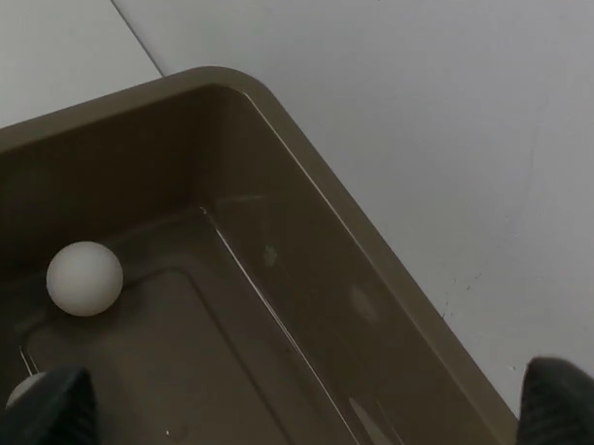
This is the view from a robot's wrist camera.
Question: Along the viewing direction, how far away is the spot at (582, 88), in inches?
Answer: 11.9

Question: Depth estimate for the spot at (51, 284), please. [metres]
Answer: 0.466

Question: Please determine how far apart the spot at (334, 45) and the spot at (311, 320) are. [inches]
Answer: 6.3

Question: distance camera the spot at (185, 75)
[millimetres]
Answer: 480

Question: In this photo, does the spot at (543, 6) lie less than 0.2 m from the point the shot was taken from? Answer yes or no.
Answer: no

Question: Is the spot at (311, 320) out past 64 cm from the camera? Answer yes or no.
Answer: no

